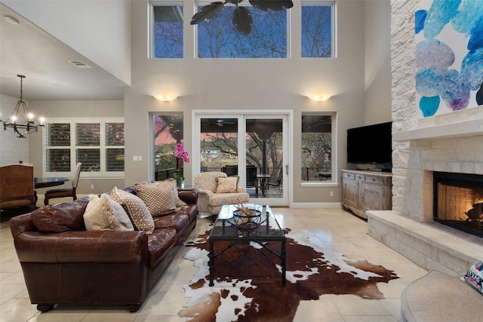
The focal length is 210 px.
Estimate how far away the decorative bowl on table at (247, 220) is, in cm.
242.9
